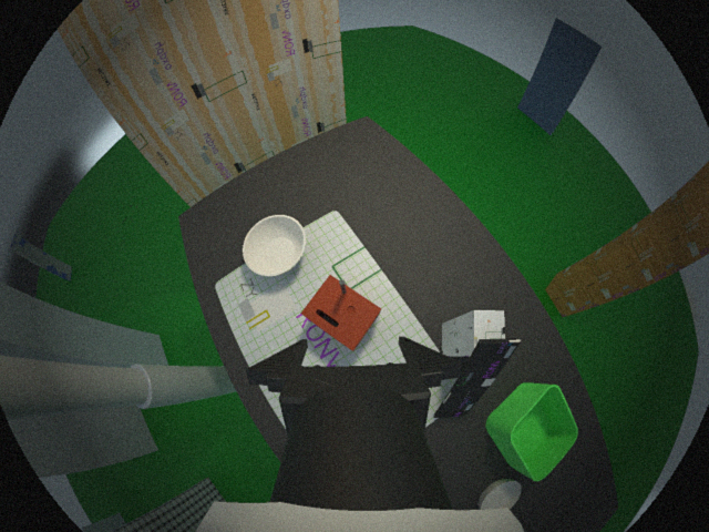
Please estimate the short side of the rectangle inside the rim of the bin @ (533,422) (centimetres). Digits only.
10.3
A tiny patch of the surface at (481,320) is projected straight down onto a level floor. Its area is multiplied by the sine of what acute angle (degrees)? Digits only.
90
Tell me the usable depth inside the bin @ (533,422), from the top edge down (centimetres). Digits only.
7.0
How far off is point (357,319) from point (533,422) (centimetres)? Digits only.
36.4
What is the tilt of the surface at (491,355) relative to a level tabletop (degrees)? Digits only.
51
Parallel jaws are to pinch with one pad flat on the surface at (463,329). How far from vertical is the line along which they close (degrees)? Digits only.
90
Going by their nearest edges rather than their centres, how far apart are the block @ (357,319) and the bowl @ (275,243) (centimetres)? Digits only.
5.6
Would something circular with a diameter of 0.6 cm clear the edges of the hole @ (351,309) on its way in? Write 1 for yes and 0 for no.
1
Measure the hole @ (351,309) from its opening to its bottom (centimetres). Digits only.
0.4
